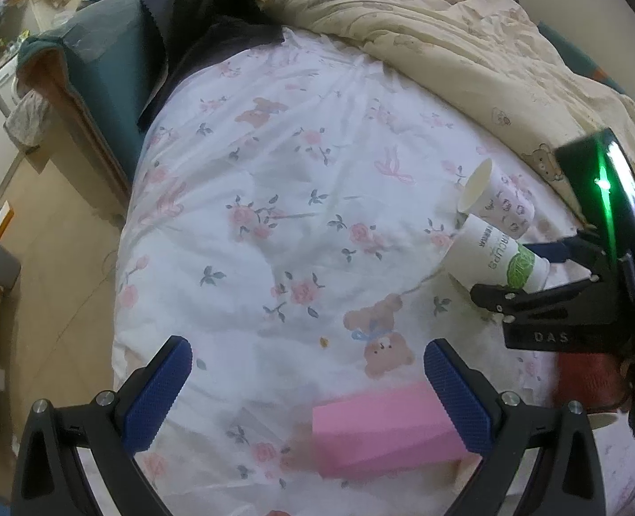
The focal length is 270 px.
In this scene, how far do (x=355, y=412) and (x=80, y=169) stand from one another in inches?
28.62

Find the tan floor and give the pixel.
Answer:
(66,251)

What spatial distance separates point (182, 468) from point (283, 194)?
24.7 cm

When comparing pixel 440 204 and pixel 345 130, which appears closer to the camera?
pixel 440 204

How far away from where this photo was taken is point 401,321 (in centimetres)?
21.1

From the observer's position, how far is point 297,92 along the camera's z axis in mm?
325

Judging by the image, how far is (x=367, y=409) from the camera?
5.57 inches

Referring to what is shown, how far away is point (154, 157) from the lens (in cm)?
24.5

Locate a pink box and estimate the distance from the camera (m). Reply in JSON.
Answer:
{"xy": [376, 430], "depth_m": 0.129}

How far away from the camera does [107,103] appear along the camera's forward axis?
7.47 inches

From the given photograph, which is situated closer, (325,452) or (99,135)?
(325,452)

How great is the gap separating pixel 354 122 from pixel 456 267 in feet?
0.690

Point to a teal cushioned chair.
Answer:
[105, 64]

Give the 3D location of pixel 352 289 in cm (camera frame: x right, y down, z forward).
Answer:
(2.8, 2.5, 21.9)

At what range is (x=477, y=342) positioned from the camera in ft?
0.670

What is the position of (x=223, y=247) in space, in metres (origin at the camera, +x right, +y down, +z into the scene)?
(-0.079, -0.009, 0.220)

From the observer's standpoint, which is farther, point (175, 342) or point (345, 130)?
point (345, 130)

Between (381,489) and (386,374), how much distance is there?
96 millimetres

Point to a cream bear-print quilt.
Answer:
(460,42)

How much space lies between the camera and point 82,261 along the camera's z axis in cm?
71.1

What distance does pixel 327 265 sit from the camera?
227 millimetres
